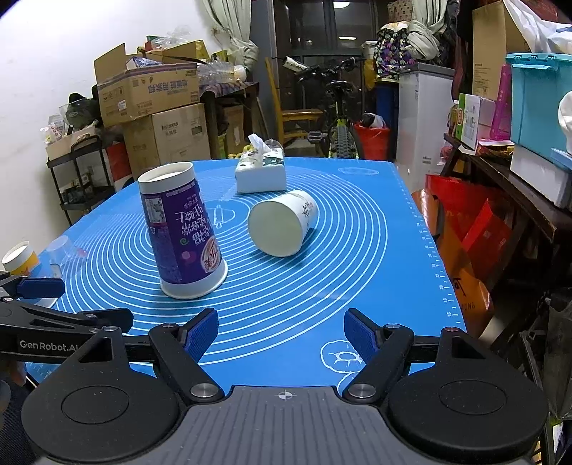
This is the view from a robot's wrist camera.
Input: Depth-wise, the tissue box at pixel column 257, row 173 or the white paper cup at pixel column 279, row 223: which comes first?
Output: The white paper cup
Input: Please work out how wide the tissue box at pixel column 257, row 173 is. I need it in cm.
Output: Around 8.9 centimetres
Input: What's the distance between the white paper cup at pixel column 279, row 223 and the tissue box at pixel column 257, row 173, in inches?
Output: Around 8.0 inches
